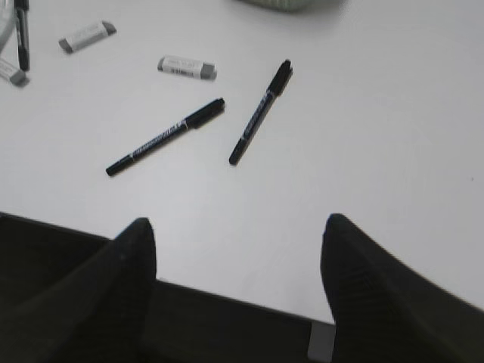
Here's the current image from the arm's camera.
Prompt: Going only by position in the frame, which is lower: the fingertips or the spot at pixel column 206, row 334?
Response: In the frame, the spot at pixel column 206, row 334 appears lower than the fingertips.

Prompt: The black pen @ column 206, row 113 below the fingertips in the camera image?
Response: No.

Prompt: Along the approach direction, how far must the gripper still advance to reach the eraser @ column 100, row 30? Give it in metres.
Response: 0.364 metres in the pointing direction.

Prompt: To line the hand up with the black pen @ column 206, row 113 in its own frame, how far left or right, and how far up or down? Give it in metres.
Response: The sideways and vertical offset from the gripper's axis to the black pen @ column 206, row 113 is 0.030 metres to the left and 0.035 metres down.

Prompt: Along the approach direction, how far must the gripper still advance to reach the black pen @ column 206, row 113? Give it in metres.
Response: 0.274 metres in the pointing direction.

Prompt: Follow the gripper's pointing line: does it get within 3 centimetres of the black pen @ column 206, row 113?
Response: No

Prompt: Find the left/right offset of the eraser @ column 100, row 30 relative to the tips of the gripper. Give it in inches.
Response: For the eraser @ column 100, row 30: 6.1 inches to the left.

